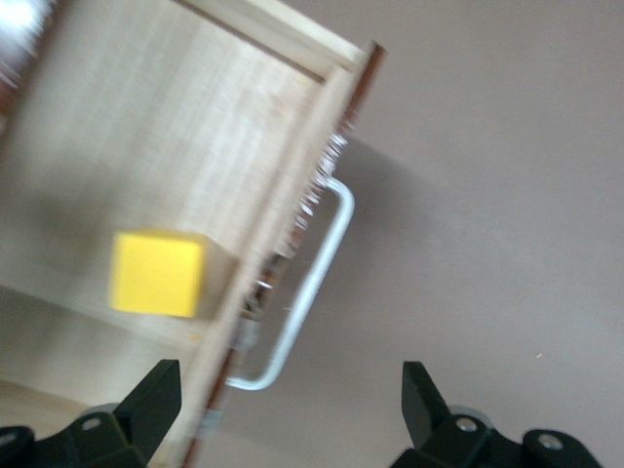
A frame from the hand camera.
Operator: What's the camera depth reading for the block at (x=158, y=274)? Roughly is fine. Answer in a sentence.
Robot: It's about 24 centimeters away.
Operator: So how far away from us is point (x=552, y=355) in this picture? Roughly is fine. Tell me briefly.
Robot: 47 centimeters, roughly.
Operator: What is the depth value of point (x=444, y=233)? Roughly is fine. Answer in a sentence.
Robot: The depth is 43 centimeters.
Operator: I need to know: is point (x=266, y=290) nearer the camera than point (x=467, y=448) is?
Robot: no
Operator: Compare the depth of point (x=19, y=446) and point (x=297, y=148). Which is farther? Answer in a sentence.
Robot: The more distant is point (x=297, y=148).
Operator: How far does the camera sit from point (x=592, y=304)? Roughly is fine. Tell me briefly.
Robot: About 47 centimeters.
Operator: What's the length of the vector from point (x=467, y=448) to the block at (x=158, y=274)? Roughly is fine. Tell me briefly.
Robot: 20 centimeters
